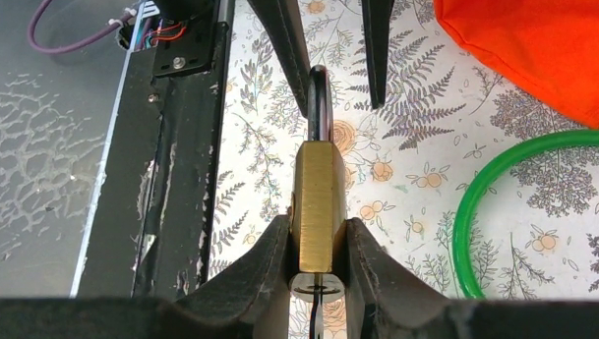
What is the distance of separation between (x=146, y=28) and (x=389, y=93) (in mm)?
331

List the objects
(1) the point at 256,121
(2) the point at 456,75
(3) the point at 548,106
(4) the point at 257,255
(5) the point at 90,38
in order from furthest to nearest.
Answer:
(5) the point at 90,38
(1) the point at 256,121
(2) the point at 456,75
(3) the point at 548,106
(4) the point at 257,255

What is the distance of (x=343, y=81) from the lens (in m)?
0.42

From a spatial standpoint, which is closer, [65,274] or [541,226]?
[541,226]

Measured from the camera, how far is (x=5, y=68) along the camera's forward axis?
58.7 cm

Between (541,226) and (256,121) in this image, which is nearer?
(541,226)

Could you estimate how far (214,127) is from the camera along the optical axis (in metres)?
0.44

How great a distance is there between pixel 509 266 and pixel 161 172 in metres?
0.32

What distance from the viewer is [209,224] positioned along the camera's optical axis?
0.39 m

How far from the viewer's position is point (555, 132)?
33.1 centimetres

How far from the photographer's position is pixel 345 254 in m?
0.12

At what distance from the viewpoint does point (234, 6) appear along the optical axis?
20.24 inches

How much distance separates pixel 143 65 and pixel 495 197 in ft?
1.34

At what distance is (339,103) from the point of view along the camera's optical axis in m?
0.41

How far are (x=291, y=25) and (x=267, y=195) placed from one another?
256mm

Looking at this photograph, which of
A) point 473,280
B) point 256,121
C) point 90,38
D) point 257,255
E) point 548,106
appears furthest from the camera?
point 90,38

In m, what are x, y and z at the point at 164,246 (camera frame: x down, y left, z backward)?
(0.069, 0.121, -0.389)

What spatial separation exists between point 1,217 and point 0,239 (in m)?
0.03

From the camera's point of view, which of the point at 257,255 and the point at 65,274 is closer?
the point at 257,255

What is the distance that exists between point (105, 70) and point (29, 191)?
0.16 meters

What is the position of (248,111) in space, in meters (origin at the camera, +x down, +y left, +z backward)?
(-0.058, 0.051, -0.434)

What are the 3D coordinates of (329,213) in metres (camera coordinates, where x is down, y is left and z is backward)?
(0.012, -0.008, -0.116)

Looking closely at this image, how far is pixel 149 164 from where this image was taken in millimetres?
435
